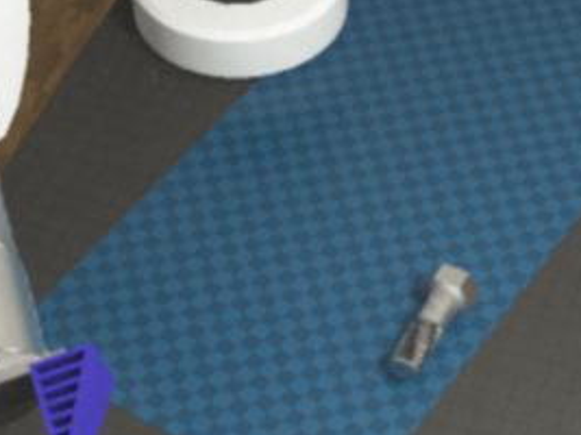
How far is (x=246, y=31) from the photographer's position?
103.8cm

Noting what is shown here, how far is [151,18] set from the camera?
105.7 cm

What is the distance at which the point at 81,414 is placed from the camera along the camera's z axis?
731mm

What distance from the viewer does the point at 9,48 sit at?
879 mm

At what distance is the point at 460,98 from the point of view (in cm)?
104.7
